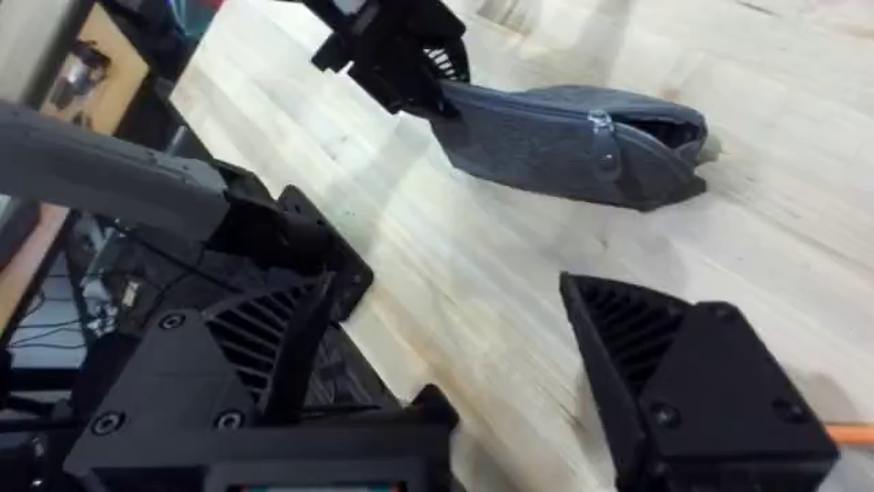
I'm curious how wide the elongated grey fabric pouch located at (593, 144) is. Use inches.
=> 3.4
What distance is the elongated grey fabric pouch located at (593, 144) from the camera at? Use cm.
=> 34.6
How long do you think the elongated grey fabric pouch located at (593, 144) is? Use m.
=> 0.209
